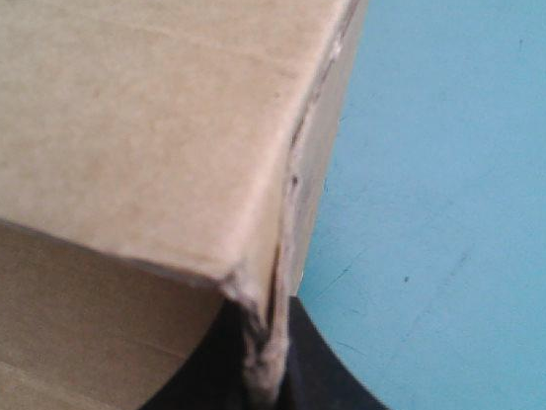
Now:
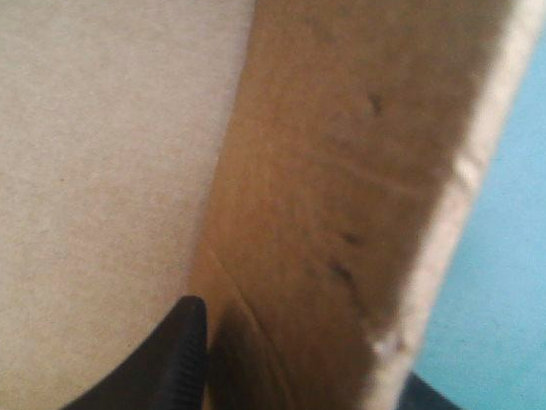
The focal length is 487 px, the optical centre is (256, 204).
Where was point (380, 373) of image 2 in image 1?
moved
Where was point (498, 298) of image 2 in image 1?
[432, 171]
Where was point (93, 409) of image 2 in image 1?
on the gripper
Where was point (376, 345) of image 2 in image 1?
moved
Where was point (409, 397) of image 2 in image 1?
on the gripper
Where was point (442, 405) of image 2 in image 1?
on the gripper
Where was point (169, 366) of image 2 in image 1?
on the gripper
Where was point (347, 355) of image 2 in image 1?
on the gripper
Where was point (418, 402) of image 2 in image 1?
on the gripper
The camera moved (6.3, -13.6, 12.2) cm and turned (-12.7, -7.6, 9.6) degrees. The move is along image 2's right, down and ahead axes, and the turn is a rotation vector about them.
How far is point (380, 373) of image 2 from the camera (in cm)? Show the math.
Match in image 1: it moved, so can't triangulate
Depth ≈ 6.9 cm
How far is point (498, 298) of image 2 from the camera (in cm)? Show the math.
Match in image 1: (432, 171)
Lens distortion: small
With the camera's turn undone = (432, 171) rotated by (12.7, 7.6, -9.6) degrees = (501, 15)
Shift in y = 15 - 298 = -283 px
Pixels from centre = 15 - 204 = -189 px
Depth = (focal length × move down - pixels from centre × move ahead) / shift = (487 × (-13.6) - (-189) × 12.2) / (-283) = (-6623.2 - (-2305.8)) / (-283) = -4317.4 / (-283) = 15.3 cm
